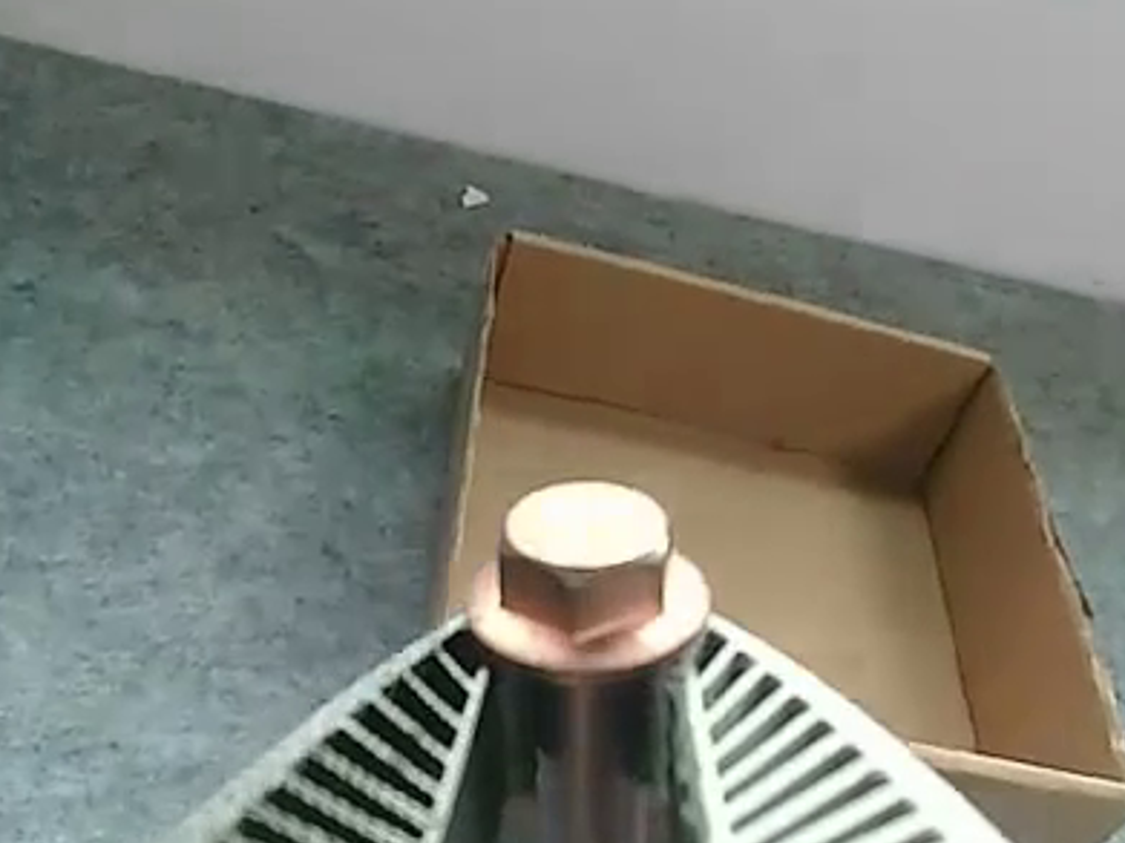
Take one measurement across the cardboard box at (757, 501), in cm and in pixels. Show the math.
Actual span: about 18.5 cm
Opposite edges: (472, 376), (1092, 648)
Span in pixels = sqrt((1092 - 472)^2 + (648 - 376)^2) = 677 px
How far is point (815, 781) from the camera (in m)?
0.098
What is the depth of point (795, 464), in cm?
39.8
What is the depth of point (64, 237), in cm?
37.2
